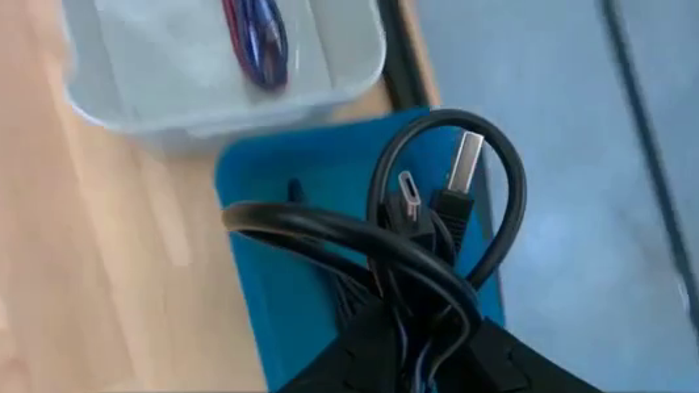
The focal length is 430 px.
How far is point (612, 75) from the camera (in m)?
1.433
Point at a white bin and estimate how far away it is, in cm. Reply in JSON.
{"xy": [150, 90], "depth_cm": 24.7}
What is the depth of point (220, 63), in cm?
25.8
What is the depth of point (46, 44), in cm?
23.4
